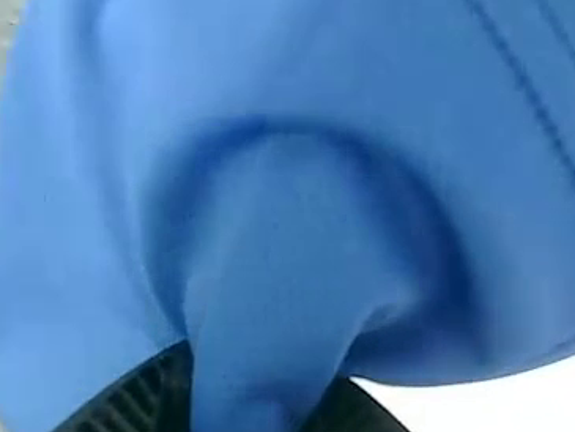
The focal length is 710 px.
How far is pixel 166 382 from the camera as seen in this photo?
117 millimetres

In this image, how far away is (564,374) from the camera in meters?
0.208

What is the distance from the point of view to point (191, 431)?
0.382 ft

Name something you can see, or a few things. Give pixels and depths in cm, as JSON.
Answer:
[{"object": "white shirt", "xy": [555, 426], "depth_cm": 21.0}]

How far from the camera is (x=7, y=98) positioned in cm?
20.1
